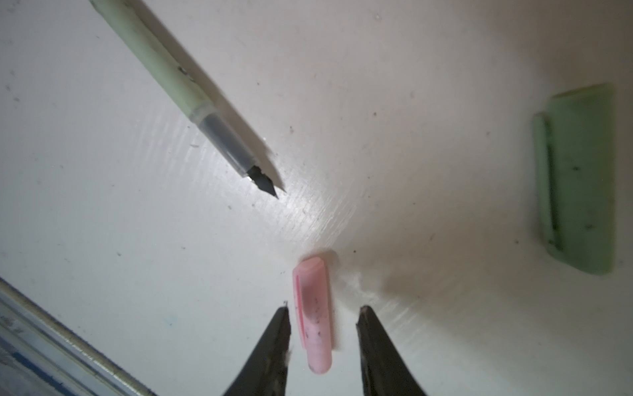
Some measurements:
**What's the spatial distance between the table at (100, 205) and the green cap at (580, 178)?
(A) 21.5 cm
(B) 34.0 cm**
A

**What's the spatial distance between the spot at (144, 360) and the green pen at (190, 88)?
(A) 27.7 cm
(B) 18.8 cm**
B

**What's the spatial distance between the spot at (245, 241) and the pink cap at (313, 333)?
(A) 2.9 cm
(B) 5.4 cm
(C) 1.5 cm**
B

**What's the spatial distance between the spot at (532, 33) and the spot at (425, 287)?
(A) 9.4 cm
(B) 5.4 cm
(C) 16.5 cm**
A

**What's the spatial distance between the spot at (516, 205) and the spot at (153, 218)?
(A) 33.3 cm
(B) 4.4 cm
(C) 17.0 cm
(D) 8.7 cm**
C

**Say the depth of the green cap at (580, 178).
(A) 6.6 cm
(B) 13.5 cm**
A

